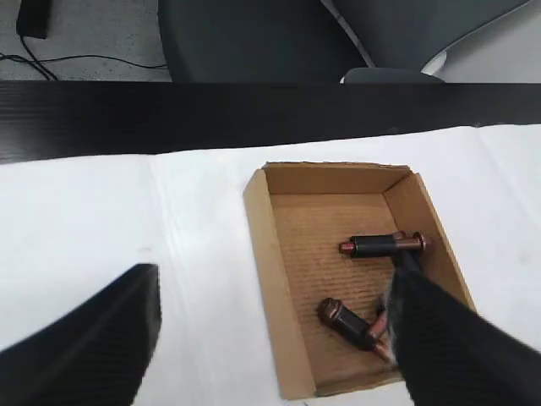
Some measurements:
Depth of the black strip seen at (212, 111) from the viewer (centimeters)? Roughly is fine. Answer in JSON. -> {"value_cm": 37}
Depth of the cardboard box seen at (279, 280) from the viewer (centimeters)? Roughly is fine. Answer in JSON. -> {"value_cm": 27}
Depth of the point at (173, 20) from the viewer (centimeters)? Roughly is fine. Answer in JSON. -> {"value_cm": 87}
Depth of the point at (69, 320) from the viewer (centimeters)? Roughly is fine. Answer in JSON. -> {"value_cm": 9}
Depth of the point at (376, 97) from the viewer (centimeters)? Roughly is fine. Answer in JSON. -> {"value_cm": 47}
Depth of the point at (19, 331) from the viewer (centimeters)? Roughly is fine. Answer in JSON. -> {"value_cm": 24}
